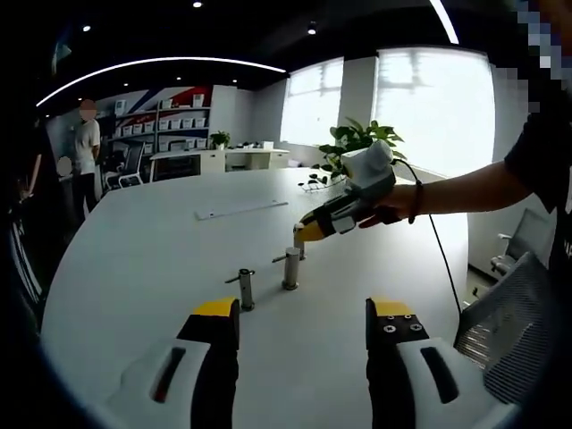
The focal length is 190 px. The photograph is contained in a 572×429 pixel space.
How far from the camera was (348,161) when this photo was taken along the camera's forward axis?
0.266 metres

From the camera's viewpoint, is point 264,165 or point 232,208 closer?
point 232,208

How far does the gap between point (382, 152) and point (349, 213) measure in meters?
0.101

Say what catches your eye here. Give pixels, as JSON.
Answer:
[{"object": "office chair", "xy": [518, 313]}]

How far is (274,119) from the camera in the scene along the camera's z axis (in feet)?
14.320

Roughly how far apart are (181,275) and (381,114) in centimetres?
292.6

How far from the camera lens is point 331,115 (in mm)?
3038

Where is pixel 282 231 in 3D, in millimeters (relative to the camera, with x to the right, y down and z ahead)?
(-37, 30, 444)

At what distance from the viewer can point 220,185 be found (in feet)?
2.525

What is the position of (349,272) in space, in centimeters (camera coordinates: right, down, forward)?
(9.2, 9.8, 32.4)

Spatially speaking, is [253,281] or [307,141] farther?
[307,141]

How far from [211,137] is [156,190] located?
300.4 cm

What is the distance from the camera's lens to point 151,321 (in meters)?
0.163

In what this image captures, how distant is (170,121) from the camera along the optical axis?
3.717m

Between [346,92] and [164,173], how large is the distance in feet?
13.631

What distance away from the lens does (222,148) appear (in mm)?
3155

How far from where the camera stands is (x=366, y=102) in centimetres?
233.5

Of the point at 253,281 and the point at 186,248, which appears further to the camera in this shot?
the point at 186,248
